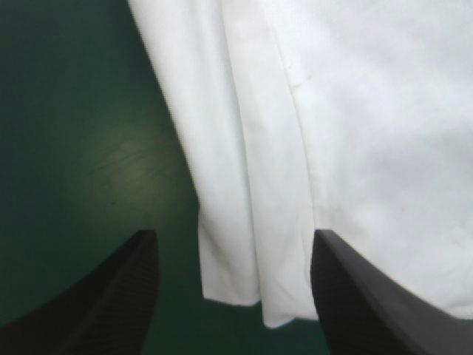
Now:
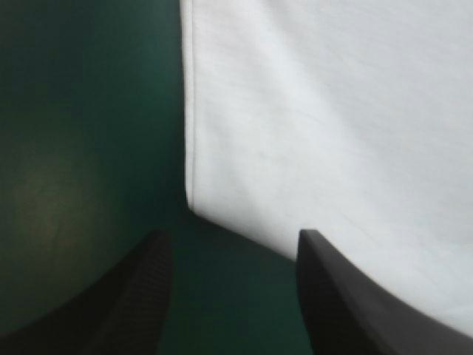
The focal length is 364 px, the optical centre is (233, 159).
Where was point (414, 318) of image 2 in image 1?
on the gripper
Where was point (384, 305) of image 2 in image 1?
on the gripper
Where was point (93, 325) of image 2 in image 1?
on the gripper
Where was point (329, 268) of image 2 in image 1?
on the gripper
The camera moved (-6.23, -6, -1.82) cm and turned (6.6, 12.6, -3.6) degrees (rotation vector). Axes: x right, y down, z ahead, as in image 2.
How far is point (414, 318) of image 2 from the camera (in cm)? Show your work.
In image 1: it moves with the camera, so can't triangulate
Estimated depth ≈ 7.0 cm
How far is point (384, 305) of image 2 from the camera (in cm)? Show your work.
In image 1: it moves with the camera, so can't triangulate
Estimated depth ≈ 7.5 cm
